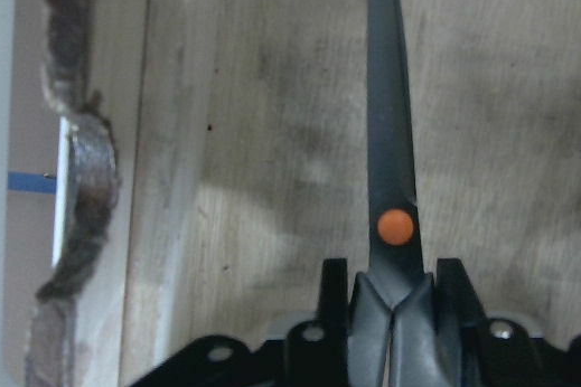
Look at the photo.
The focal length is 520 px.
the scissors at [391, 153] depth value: 15 cm
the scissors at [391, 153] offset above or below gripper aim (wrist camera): up 6 cm
